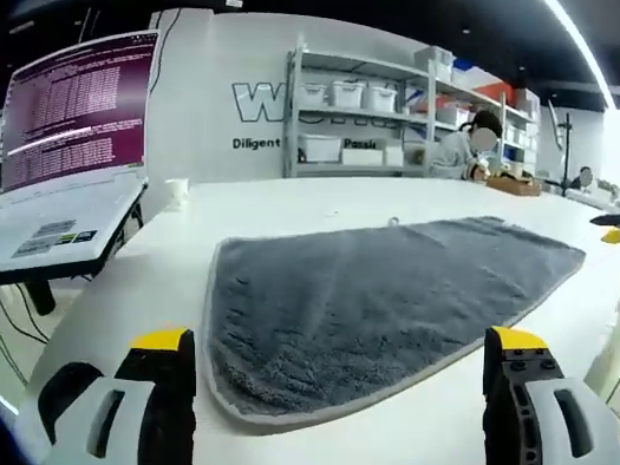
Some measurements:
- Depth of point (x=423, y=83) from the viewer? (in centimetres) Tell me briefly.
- By my estimate, point (x=423, y=83) is 252 centimetres from the camera.
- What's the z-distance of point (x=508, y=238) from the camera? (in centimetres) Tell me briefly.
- Looking through the camera, point (x=508, y=238) is about 42 centimetres away.
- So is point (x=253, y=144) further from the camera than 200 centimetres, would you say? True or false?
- true
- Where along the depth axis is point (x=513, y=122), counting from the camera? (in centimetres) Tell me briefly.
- The z-distance from the camera to point (x=513, y=122) is 310 centimetres.
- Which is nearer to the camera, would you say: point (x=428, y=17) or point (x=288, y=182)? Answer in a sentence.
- Of point (x=428, y=17) and point (x=288, y=182), the shallower in depth is point (x=288, y=182).
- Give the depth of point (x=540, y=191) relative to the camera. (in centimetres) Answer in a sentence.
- Seen from the camera, point (x=540, y=191) lies at a depth of 104 centimetres.
